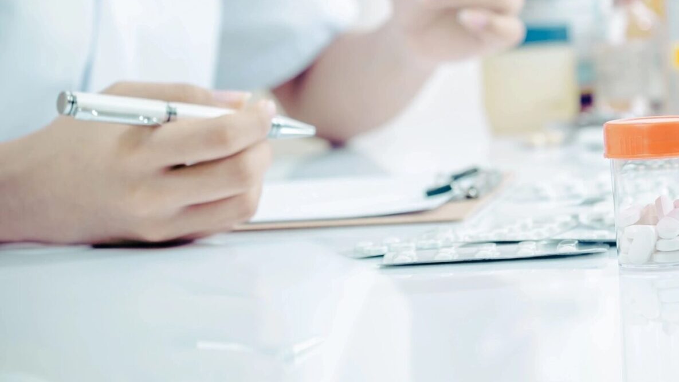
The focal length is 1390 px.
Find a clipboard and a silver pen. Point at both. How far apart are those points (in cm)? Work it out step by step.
Clipboard: at (443, 209), depth ≈ 86.2 cm
Silver pen: at (159, 113), depth ≈ 75.3 cm
Offset across the image ≈ 16.4 cm
Depth offset = 86.2 − 75.3 = 10.9 cm
Total distance = √(offset across the image² + depth offset²) = √(16.4² + 10.9²) = 19.7 cm
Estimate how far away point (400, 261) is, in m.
0.717
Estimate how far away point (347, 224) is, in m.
0.842
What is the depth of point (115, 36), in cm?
108.0
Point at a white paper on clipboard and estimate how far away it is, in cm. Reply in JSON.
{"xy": [345, 197], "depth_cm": 91.3}
